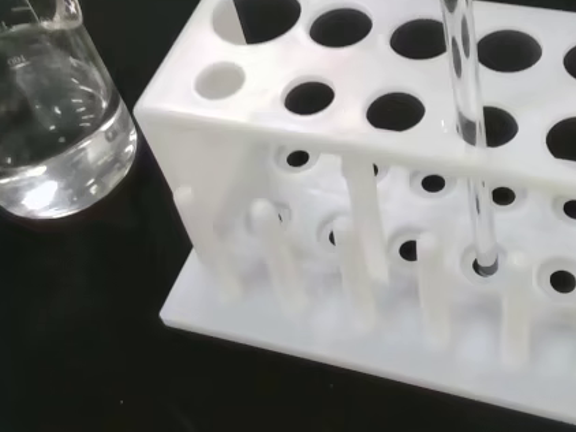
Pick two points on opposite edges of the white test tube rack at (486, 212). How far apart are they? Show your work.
Actual size ≈ 13.1 cm
Opposite edges: (464, 395), (512, 7)
Apparent size = √((512 − 464)² + (395 − 7)²) = 391 px
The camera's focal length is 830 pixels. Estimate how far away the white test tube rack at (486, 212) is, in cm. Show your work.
Distance from the camera = focal length × actual size / apparent size = 830 × 13.1 / 391 = 27.8 cm
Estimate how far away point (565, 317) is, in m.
0.292
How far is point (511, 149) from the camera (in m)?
0.240
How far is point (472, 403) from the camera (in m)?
0.283
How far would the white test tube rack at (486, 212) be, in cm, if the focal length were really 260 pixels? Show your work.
Distance from the camera = focal length × actual size / apparent size = 260 × 13.1 / 391 = 8.7 cm
